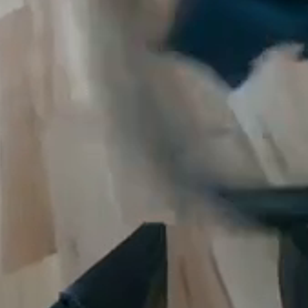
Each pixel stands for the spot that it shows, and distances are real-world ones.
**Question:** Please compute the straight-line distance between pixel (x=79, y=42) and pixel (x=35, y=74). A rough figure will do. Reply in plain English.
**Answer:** It's about 4 centimetres.

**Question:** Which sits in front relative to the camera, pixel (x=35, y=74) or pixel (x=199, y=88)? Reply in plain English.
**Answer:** The nearer one is pixel (x=199, y=88).

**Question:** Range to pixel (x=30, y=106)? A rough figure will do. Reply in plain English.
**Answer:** Estimated at 46 centimetres.

